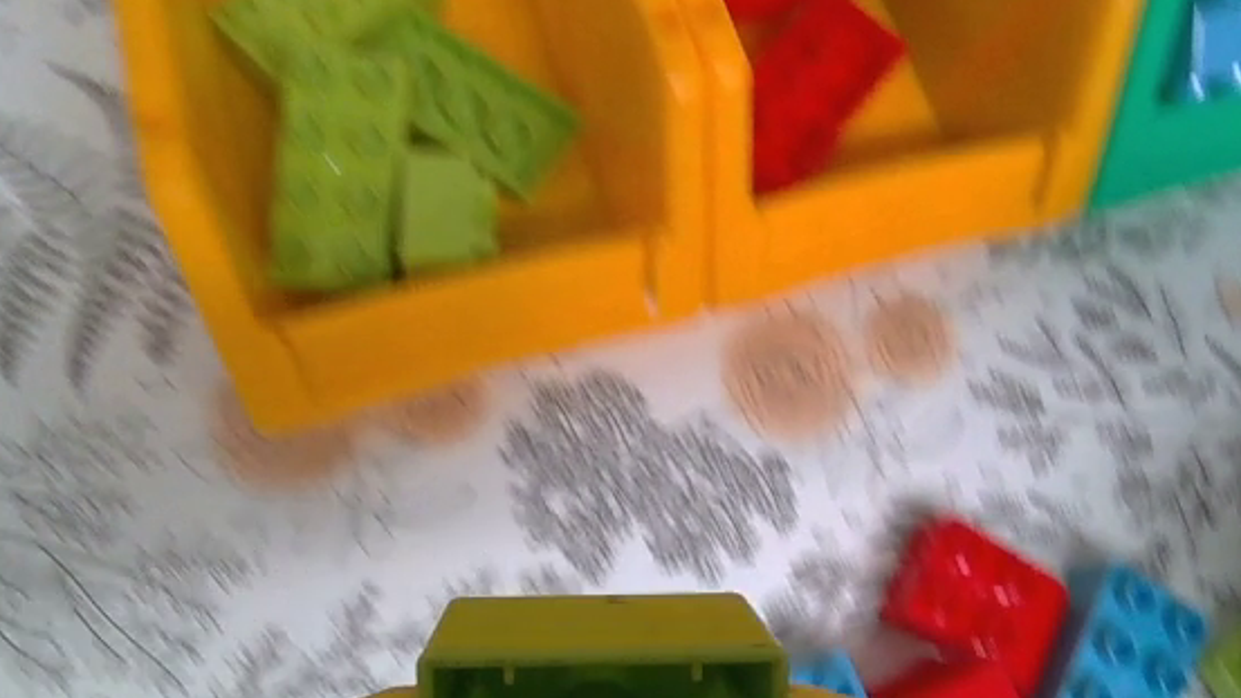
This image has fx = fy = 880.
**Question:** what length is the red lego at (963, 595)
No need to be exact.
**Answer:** Roughly 5 centimeters.

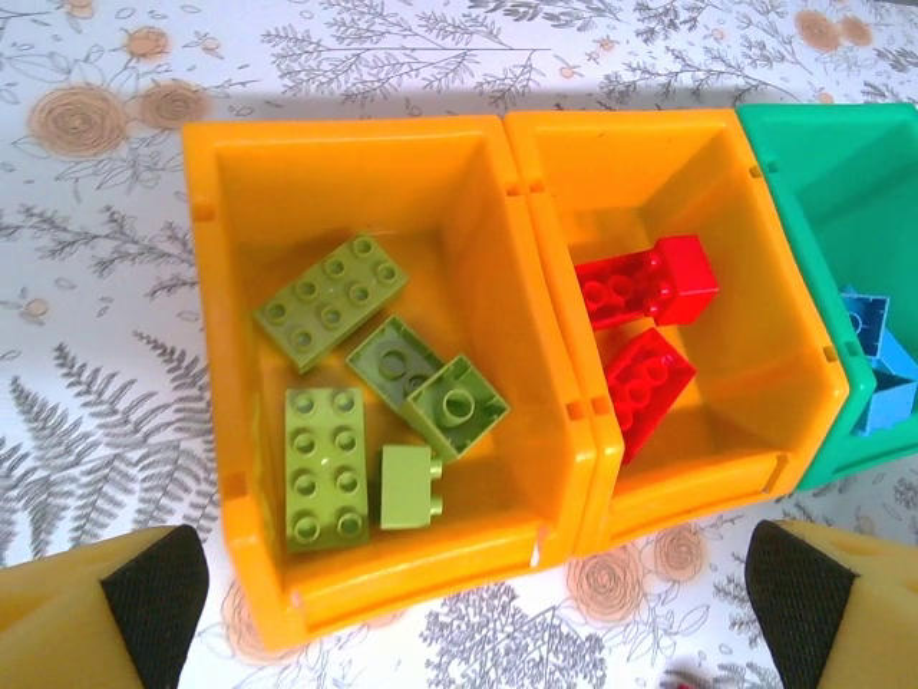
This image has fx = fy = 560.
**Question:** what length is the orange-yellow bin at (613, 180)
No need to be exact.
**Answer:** Roughly 18 centimeters.

